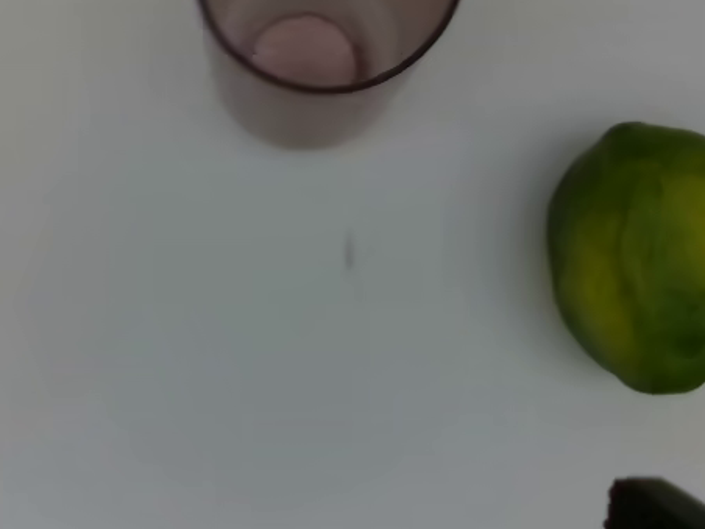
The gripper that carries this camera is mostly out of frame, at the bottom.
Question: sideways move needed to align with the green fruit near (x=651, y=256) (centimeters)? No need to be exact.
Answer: That's 11 cm right.

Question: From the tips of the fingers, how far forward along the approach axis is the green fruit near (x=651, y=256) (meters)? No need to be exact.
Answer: 0.15 m along the approach axis.

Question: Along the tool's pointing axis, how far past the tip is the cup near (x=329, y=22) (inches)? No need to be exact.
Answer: Around 10 in forward.

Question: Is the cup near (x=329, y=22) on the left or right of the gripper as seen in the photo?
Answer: right

